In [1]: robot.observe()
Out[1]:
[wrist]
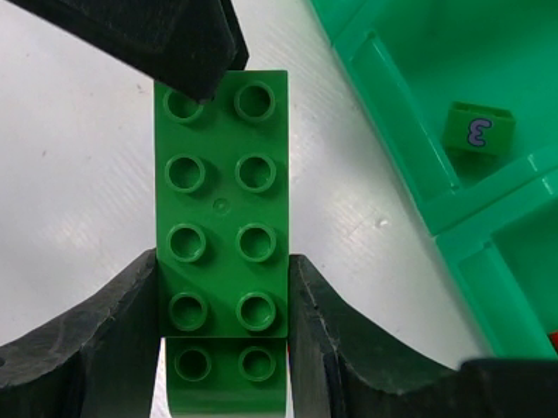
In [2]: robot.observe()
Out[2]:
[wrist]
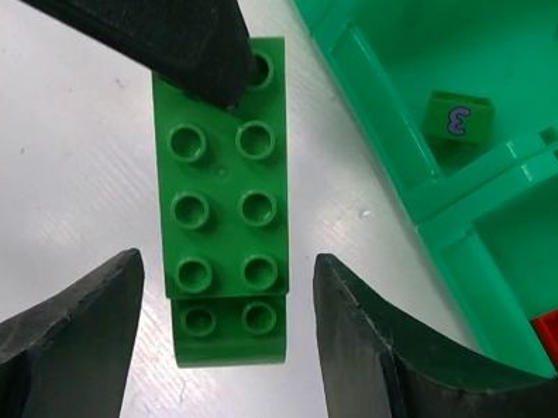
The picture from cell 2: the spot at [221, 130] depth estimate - 126 millimeters
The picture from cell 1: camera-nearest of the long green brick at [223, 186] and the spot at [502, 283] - The long green brick at [223, 186]
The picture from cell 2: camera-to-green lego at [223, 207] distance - 132 millimeters
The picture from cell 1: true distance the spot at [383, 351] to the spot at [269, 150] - 53 millimeters
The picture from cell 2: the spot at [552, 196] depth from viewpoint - 282 millimeters
